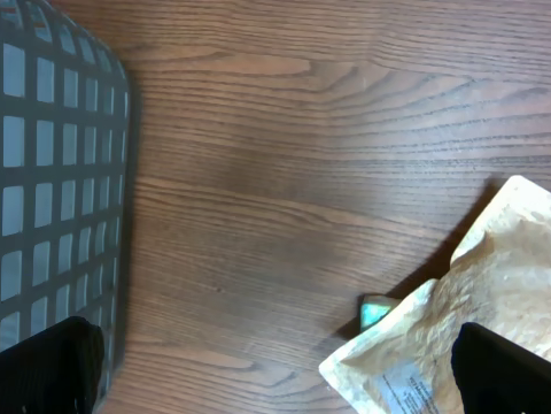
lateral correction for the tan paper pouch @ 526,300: right
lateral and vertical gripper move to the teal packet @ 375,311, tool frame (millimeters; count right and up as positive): 85, -140
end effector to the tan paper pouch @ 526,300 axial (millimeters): 113
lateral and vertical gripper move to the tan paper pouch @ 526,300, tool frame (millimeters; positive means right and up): 160, -82
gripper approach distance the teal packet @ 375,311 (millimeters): 169
